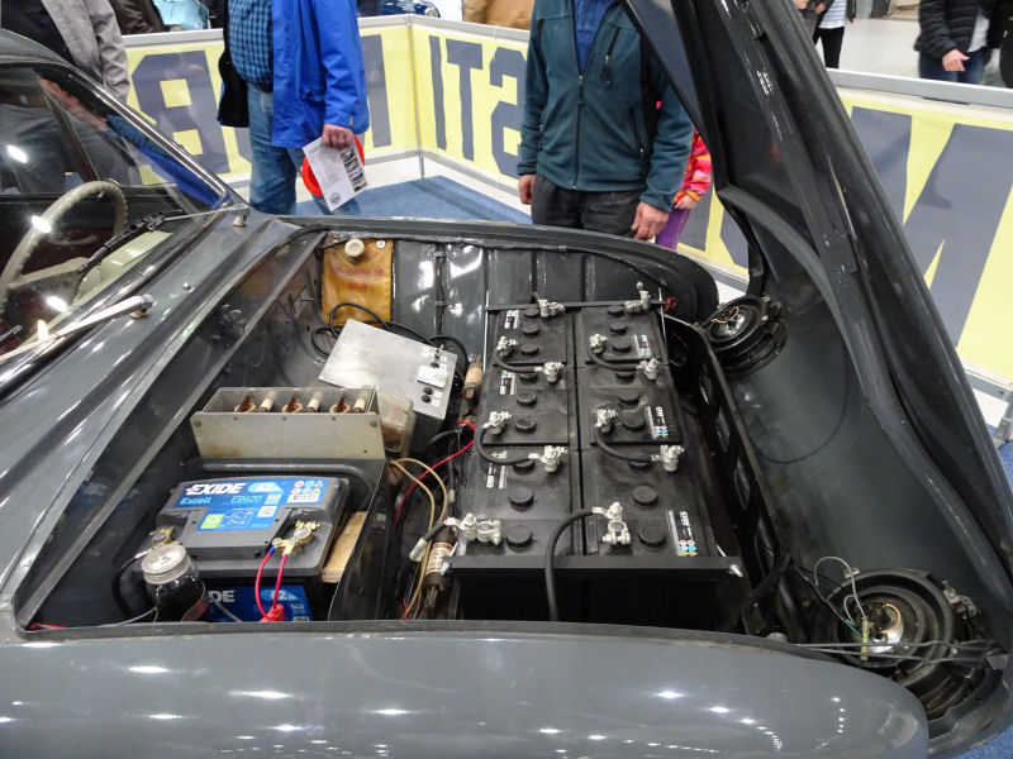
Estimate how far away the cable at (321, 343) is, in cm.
170.0
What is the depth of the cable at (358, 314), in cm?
173.0
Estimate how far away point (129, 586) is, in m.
0.90
